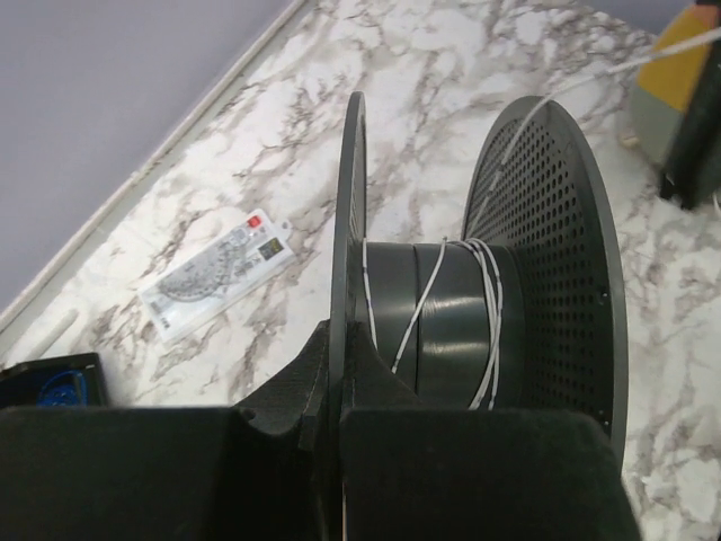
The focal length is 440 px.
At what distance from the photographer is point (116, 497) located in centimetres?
2.9

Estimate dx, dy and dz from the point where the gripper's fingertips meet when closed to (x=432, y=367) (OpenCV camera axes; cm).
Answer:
(3.1, 1.4, 1.1)

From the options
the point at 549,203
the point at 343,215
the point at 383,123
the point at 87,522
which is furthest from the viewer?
the point at 383,123

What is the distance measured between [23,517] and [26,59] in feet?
1.68

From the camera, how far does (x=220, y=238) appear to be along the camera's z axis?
0.52 m

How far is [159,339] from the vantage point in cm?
49.4

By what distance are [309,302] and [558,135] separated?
385 mm

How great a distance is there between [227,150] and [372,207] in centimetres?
20.4

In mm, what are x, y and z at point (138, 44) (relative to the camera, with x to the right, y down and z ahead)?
(-248, -253, 478)

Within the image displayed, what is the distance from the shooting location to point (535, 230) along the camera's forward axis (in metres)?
0.15

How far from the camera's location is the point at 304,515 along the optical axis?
65mm

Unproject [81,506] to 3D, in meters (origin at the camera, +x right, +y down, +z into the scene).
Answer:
(-0.019, 0.015, 0.029)

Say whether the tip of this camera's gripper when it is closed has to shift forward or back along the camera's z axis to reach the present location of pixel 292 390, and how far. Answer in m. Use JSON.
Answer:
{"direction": "back", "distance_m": 0.062}

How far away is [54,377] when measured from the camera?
0.45 meters

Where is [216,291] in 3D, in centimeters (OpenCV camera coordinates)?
(-16.8, 1.8, 50.3)

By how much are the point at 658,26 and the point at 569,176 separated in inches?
24.41

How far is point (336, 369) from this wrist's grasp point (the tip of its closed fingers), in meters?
0.05

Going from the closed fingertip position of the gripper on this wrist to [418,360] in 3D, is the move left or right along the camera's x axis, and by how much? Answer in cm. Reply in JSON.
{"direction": "right", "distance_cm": 2.6}

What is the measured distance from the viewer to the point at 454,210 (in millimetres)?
514

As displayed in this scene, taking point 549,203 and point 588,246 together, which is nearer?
point 588,246

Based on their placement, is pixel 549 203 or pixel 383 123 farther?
pixel 383 123

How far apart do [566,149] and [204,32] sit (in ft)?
1.81

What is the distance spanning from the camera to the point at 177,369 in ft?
1.58

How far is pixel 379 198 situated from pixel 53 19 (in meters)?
0.36

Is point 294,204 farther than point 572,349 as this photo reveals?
Yes

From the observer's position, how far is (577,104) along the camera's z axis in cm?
54.4

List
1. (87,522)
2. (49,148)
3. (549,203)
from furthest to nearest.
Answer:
(49,148), (549,203), (87,522)
